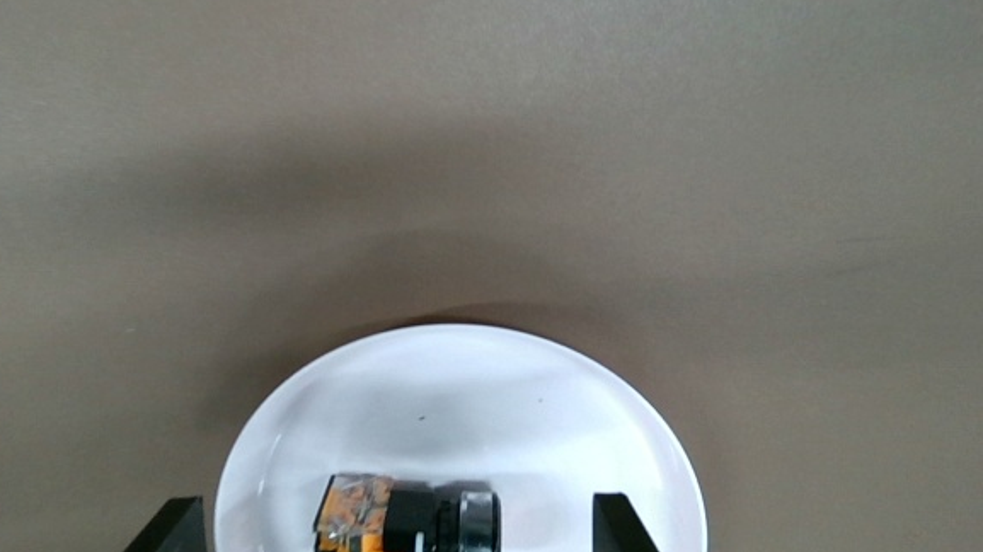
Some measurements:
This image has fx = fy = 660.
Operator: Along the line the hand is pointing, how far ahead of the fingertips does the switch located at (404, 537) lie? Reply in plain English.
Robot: The switch located at (404, 537) lies ahead of the gripper tips, along the gripper axis, by 65 millimetres.
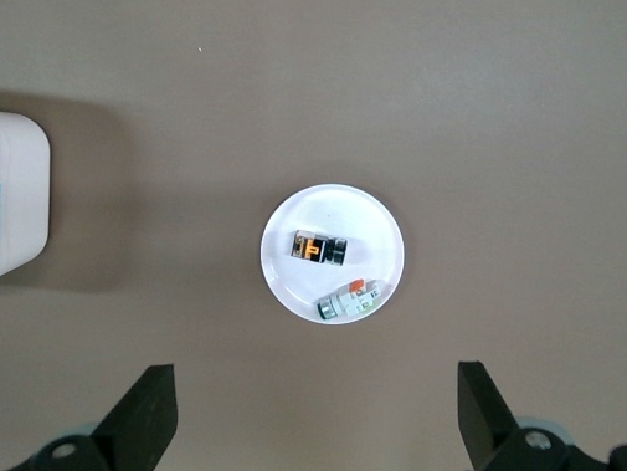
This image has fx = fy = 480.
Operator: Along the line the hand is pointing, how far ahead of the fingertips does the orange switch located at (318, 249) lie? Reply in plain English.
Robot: The orange switch located at (318, 249) lies ahead of the gripper tips, along the gripper axis, by 438 millimetres.
